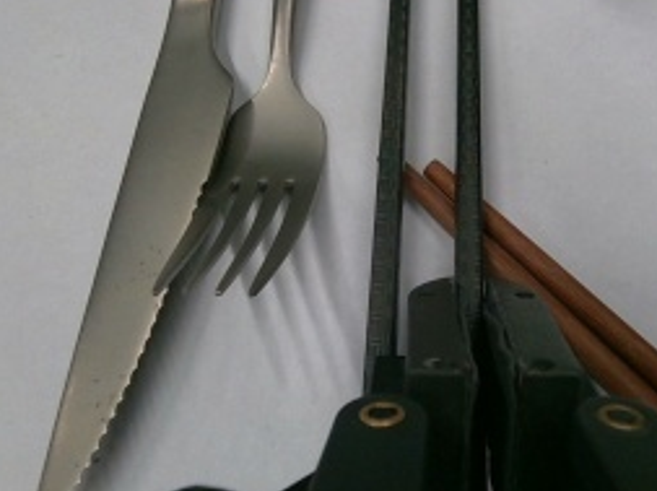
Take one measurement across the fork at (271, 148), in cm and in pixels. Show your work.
True size ~ 2.2 cm
Edges: (227, 131), (321, 168)
Apparent size = sqrt((321 - 227)**2 + (168 - 131)**2) = 101 px
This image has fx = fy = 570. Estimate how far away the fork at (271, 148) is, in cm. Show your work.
Depth = focal length * true size / apparent size = 570 * 2.2 / 101 = 12.4 cm
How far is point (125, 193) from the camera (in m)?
0.12
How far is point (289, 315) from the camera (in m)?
0.11
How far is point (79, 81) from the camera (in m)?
0.13
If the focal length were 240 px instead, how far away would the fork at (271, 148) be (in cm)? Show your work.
Depth = focal length * true size / apparent size = 240 * 2.2 / 101 = 5.2 cm
